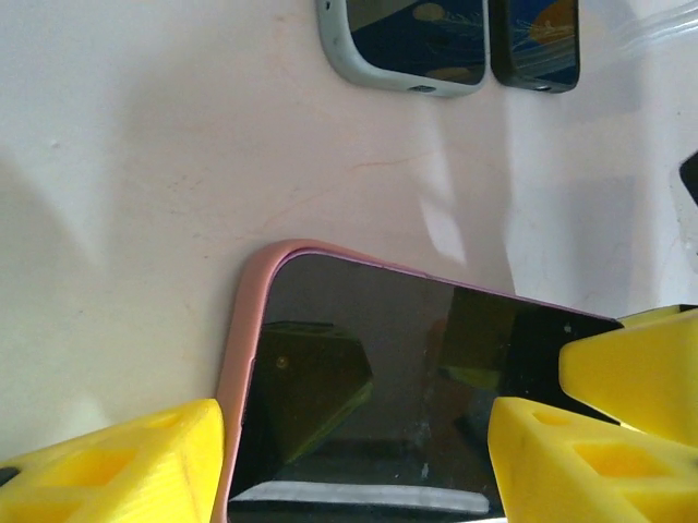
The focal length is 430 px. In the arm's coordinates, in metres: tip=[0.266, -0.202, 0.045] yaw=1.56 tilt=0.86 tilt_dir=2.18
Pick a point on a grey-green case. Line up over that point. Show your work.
Grey-green case: pixel (409, 37)
Spot straight below the gripper: (317, 405)
Error right in the picture ≈ 0.039 m
Error up in the picture ≈ 0.104 m
Picture right, in the arm's axes = (cos(yaw), sin(yaw)) = (cos(1.56), sin(1.56)) = (0.011, 1.000)
Picture up, in the arm's axes = (-sin(yaw), cos(yaw)) = (-1.000, 0.011)
Move = error right * picture right + error up * picture up = 0.039 * (0.011, 1.000) + 0.104 * (-1.000, 0.011) = (-0.104, 0.040) m
Goal = tip + move = (0.266, -0.202) + (-0.104, 0.040) = (0.162, -0.162) m
Length of the move = sqrt((-0.104)^2 + 0.040^2) = 0.111 m
Lined up to begin with (within 0.02 m)? 0.111 >= 0.02, so no
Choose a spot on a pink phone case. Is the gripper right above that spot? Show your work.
Pink phone case: pixel (242, 349)
Spot straight below the gripper: (317, 405)
Error right in the picture ≈ -0.017 m
Error up in the picture ≈ 0.016 m
Picture right, in the arm's axes = (cos(yaw), sin(yaw)) = (cos(1.56), sin(1.56)) = (0.011, 1.000)
Picture up, in the arm's axes = (-sin(yaw), cos(yaw)) = (-1.000, 0.011)
Move = error right * picture right + error up * picture up = -0.017 * (0.011, 1.000) + 0.016 * (-1.000, 0.011) = (-0.016, -0.017) m
Goal = tip + move = (0.266, -0.202) + (-0.016, -0.017) = (0.250, -0.219) m
Length of the move = sqrt((-0.016)^2 + (-0.017)^2) = 0.023 m
Lined up (within 0.02 m)? 0.023 >= 0.02, so no
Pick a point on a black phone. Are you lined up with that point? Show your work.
Black phone: pixel (534, 49)
Spot straight below the gripper: (317, 405)
Error right in the picture ≈ 0.124 m
Error up in the picture ≈ 0.129 m
Picture right, in the arm's axes = (cos(yaw), sin(yaw)) = (cos(1.56), sin(1.56)) = (0.011, 1.000)
Picture up, in the arm's axes = (-sin(yaw), cos(yaw)) = (-1.000, 0.011)
Move = error right * picture right + error up * picture up = 0.124 * (0.011, 1.000) + 0.129 * (-1.000, 0.011) = (-0.128, 0.125) m
Goal = tip + move = (0.266, -0.202) + (-0.128, 0.125) = (0.138, -0.077) m
Length of the move = sqrt((-0.128)^2 + 0.125^2) = 0.179 m
Lined up (within 0.02 m)? 0.179 >= 0.02, so no
